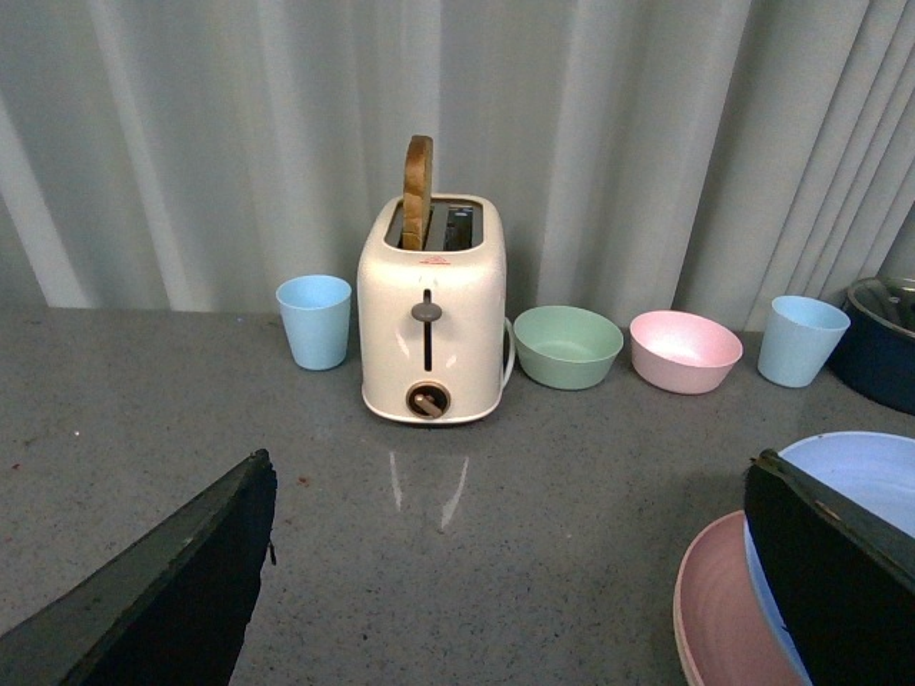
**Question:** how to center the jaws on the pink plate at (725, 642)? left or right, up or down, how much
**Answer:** right 0.163 m and down 0.271 m

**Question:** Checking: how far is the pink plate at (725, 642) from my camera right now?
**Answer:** approx. 0.360 m

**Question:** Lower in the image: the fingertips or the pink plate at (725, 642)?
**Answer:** the pink plate at (725, 642)

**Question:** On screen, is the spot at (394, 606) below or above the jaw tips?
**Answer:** below

